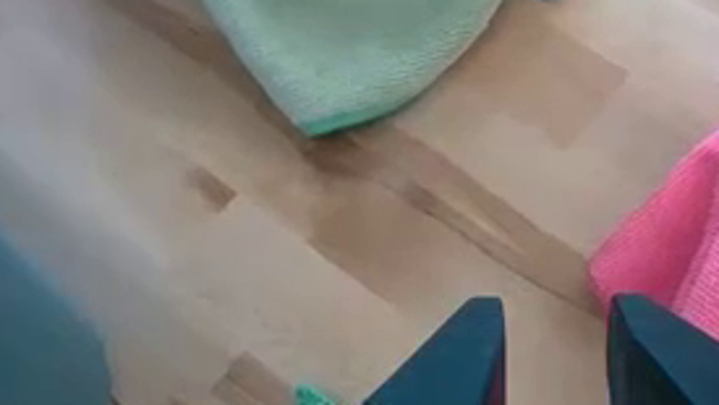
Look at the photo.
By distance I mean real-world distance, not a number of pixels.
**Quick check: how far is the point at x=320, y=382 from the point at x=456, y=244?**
7.0 centimetres

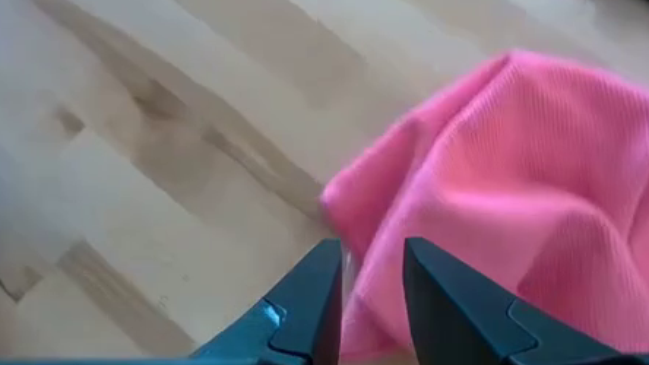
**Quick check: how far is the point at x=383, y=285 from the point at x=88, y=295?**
14.7 centimetres

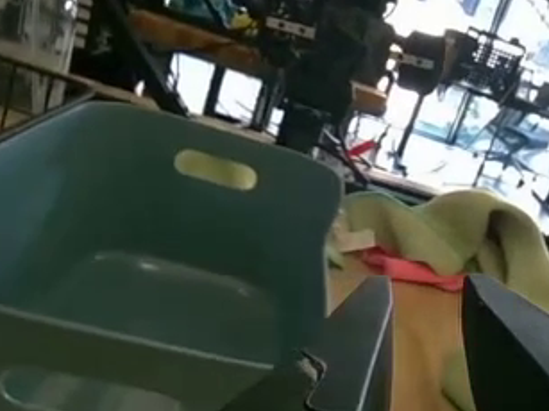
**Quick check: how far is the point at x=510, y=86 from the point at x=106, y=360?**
380.0 centimetres

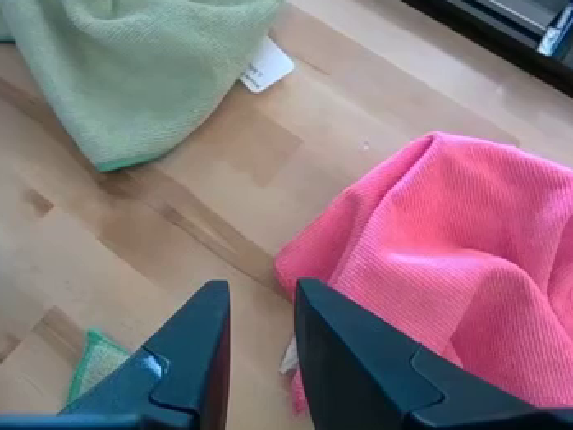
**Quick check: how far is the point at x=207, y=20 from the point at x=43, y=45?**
10.1 centimetres

